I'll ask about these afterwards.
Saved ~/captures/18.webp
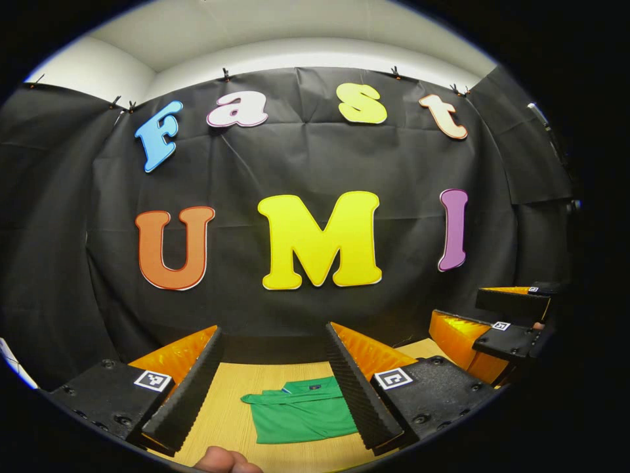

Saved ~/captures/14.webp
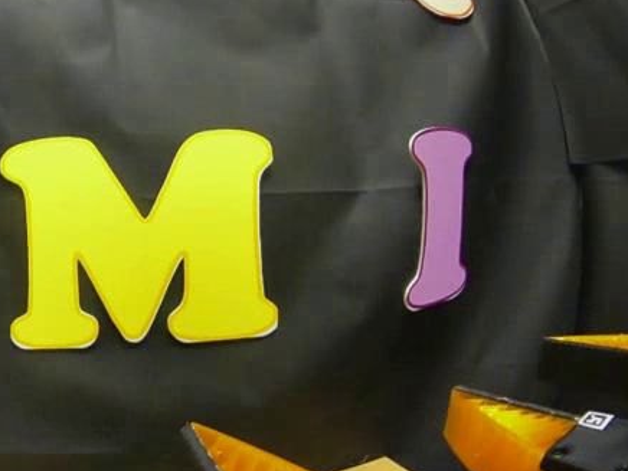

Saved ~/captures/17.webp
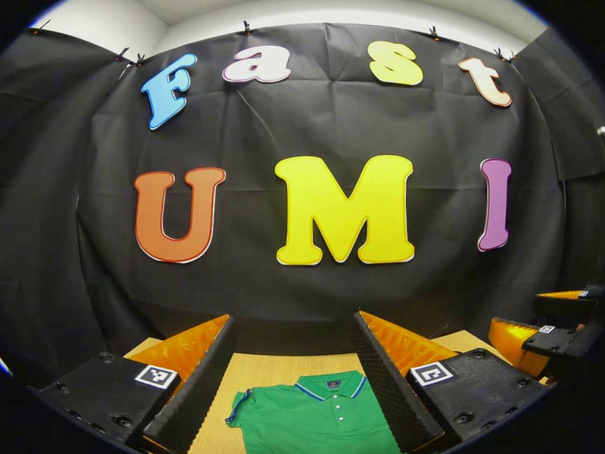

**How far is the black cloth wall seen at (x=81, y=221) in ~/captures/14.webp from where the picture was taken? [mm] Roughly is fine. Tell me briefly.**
487 mm or so.

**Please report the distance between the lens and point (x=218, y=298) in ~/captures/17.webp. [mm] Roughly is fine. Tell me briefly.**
552 mm or so.

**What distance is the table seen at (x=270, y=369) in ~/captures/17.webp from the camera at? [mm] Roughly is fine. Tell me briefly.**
Maybe 521 mm.

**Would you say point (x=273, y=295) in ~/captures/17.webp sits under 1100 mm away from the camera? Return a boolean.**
true

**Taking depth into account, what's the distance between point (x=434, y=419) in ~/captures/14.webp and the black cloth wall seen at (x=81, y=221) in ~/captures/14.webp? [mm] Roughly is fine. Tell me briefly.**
Estimated: 661 mm.

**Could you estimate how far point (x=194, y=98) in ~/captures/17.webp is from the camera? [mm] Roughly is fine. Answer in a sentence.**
That's 586 mm.

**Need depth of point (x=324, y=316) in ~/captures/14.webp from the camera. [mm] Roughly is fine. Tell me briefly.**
617 mm.

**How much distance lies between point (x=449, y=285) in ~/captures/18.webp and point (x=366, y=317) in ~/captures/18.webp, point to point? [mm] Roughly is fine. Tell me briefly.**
Roughly 301 mm.

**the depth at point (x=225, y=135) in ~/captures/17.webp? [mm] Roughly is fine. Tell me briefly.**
Looks like 578 mm.

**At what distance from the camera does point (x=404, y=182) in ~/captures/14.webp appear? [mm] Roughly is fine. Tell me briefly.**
Roughly 651 mm.

